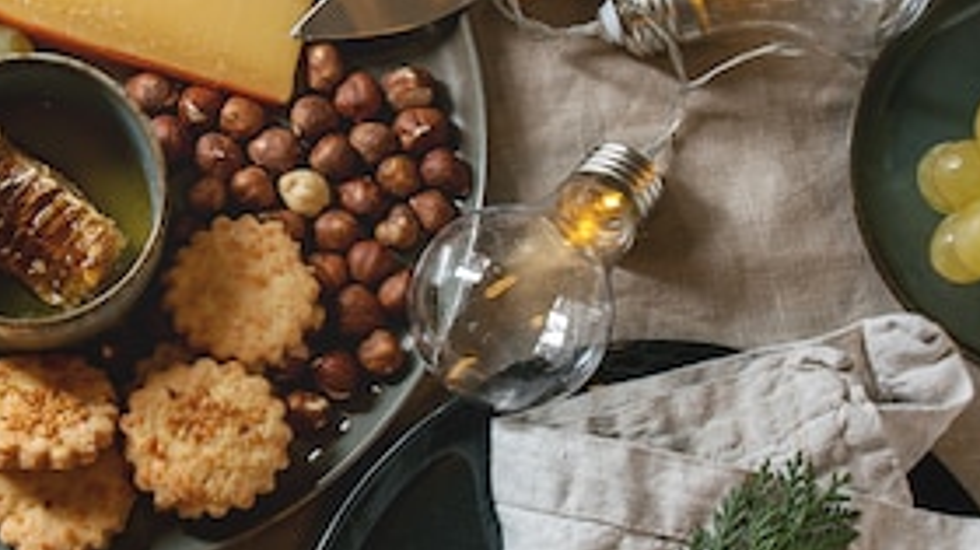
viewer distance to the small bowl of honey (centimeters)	99.5
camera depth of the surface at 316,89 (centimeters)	104.8
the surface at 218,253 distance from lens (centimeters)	102.8
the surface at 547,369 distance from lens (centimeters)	99.9
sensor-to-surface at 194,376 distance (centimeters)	101.2
